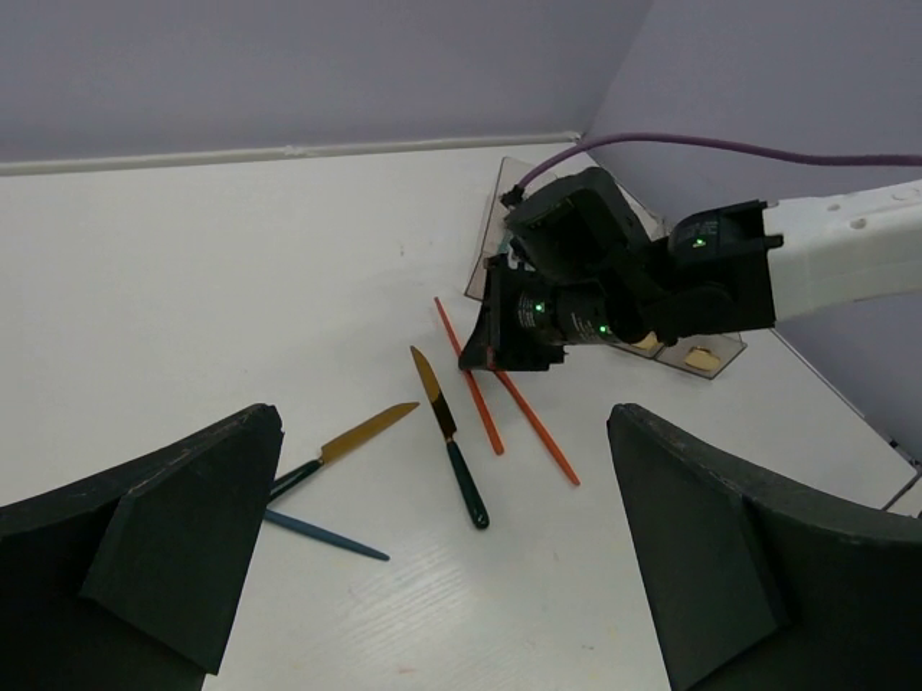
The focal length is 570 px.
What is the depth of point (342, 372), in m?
0.517
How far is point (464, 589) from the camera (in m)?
0.423
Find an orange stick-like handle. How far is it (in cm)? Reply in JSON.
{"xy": [468, 377], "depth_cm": 55.6}
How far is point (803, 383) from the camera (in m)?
0.725
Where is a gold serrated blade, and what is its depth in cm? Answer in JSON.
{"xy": [350, 439], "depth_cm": 47.3}
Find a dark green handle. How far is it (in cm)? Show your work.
Pixel: (468, 490)
Endpoints: (452, 441), (484, 529)
Size in the image = √((484 − 452)² + (529 − 441)²) = 94 px
True size ≈ 8.1 cm
Distance = focal length × true size / size in the image = 570 × 8.1 / 94 = 49.1 cm
